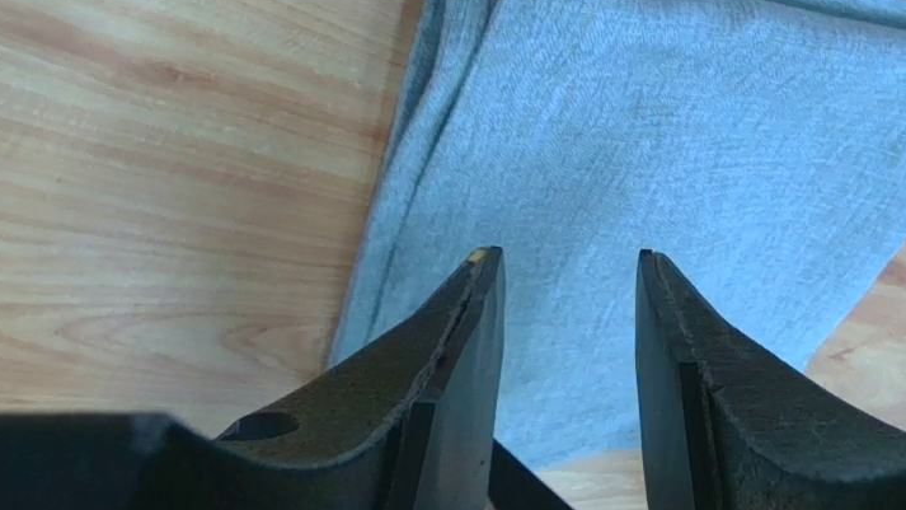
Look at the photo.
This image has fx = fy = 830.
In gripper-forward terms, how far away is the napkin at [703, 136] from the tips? 10.4 centimeters
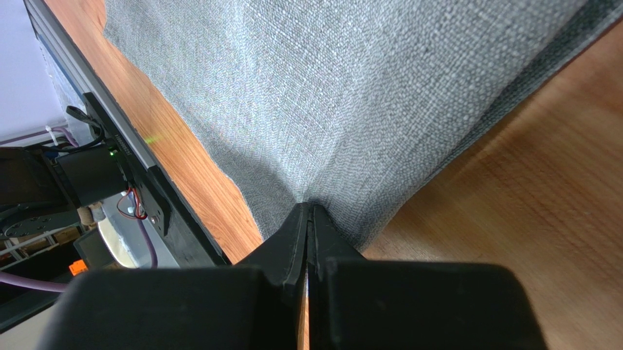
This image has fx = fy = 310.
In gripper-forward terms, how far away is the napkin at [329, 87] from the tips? 1.7 centimeters
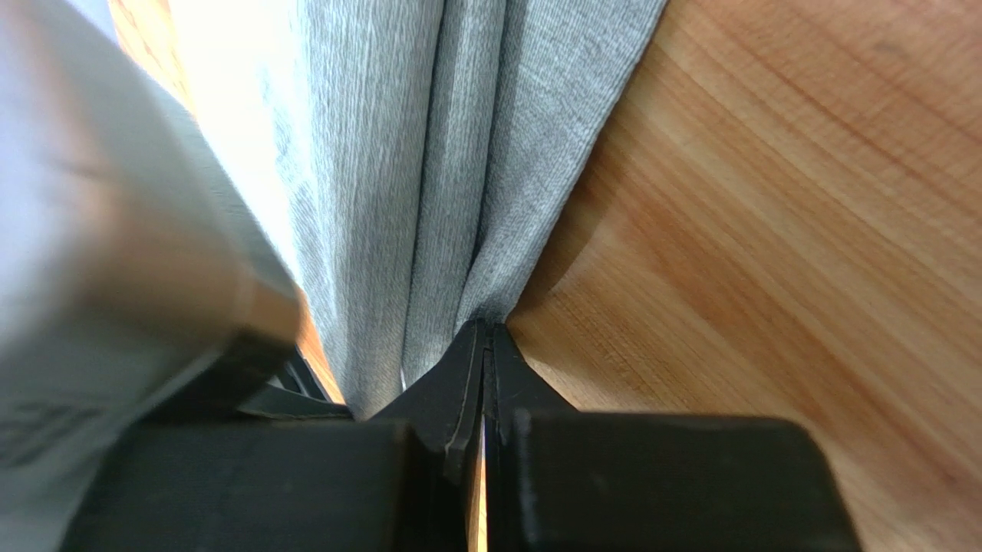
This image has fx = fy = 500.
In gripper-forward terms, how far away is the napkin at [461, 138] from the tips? 1.7 centimeters
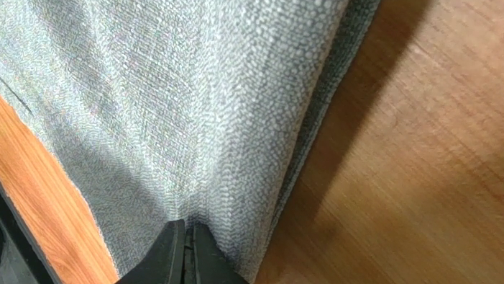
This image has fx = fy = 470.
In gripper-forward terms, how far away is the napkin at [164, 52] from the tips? 2.9 centimeters
